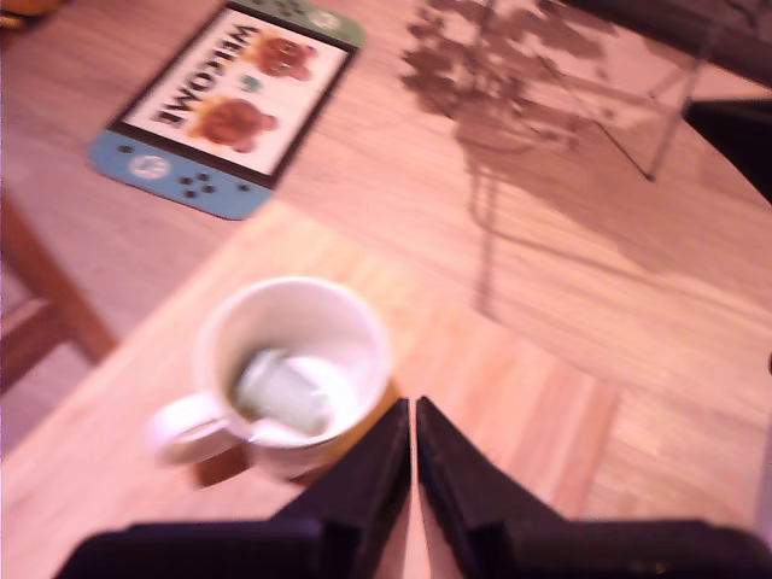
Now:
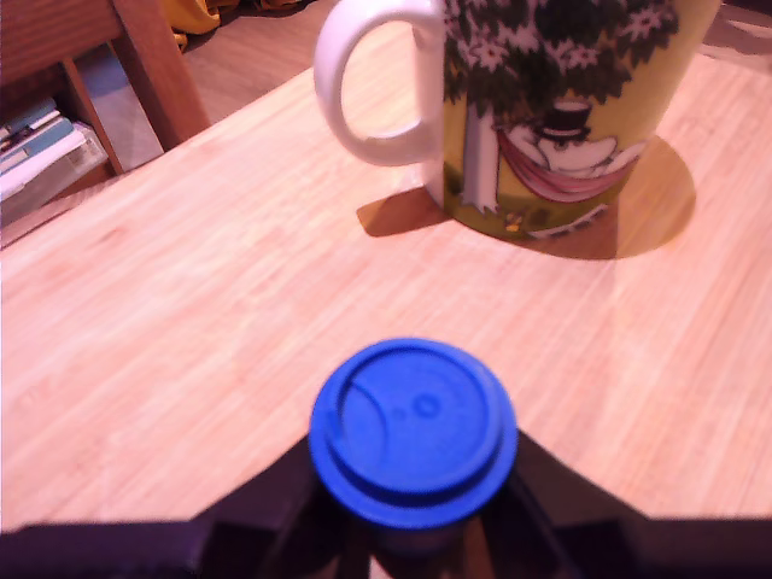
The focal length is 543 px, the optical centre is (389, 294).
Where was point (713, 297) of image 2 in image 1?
hidden
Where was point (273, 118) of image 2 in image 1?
[124, 377]
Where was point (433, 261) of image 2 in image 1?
[239, 504]
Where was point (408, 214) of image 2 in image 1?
[223, 463]
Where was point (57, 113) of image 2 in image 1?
out of view
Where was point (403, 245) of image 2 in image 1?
[219, 493]
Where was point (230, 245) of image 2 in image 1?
[100, 508]
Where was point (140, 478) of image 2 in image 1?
out of view
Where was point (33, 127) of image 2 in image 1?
out of view
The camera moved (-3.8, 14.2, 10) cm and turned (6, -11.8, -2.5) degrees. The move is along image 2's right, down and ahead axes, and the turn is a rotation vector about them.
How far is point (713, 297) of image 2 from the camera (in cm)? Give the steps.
Same point in image 1: hidden, so can't triangulate
Depth by eye ≈ 16.2 cm
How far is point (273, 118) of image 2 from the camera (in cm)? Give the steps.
Same point in image 1: (124, 377)
Lens distortion: small
Without the rotation = (124, 377) rotated by (-6, 11.8, 2.5) degrees = (244, 419)
Disparity in y = 419 - 118 = 301 px
Pixels from centre = 419 - 294 = 125 px
Depth = (focal length · move down - pixels from centre · move ahead) / disparity = (543 · 14.2 - 125 · 10) / 301 = (7710.6 - 1250) / 301 = 6460.6 / 301 = 21.5 cm
